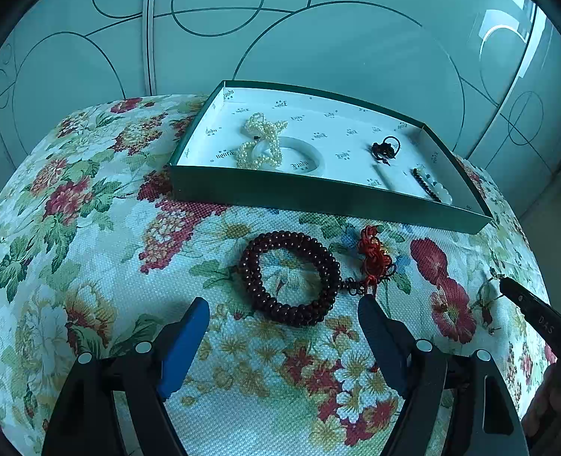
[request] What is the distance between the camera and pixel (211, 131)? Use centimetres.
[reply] 23.3 centimetres.
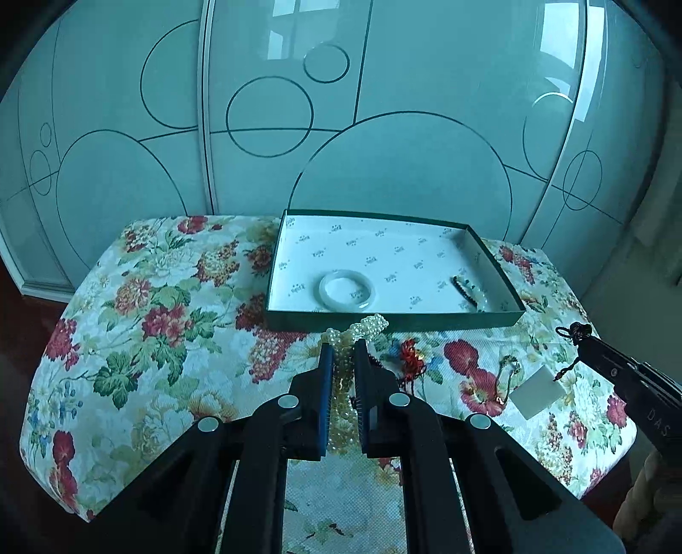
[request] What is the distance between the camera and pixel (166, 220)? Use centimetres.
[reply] 40.5 centimetres.
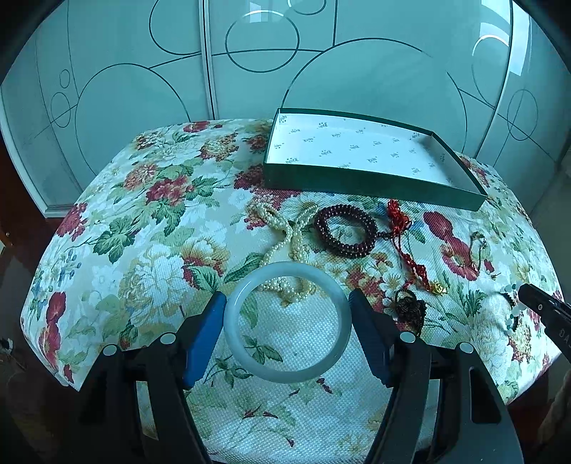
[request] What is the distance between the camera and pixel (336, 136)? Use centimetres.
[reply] 35.1 centimetres.
